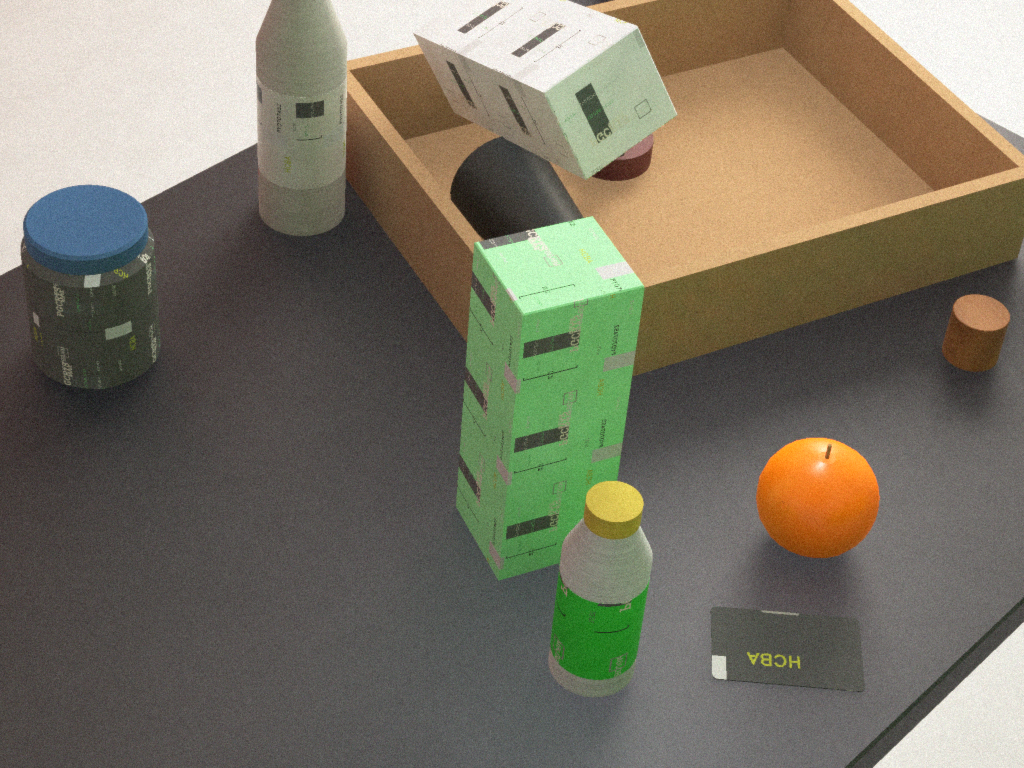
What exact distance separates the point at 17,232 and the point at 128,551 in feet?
4.373

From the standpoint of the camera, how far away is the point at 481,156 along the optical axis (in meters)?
1.379

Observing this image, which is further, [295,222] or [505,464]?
[295,222]

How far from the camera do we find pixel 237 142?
2.603m

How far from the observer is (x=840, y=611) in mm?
1191

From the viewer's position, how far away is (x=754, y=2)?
1.582 metres

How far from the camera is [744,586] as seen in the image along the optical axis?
3.940 ft

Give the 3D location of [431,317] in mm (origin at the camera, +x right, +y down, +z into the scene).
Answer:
(-53, -44, 1361)

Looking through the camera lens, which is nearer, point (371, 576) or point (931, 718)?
point (371, 576)

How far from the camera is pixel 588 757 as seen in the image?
1.101 metres

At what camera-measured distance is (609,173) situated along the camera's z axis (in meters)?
1.477

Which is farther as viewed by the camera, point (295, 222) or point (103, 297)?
point (295, 222)

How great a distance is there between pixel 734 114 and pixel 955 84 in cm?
134.8

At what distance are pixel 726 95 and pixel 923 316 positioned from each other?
274 mm

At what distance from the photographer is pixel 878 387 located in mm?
1339

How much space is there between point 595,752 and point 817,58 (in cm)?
68.9

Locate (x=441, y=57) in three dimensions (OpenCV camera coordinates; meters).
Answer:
(-0.048, -0.222, 1.394)
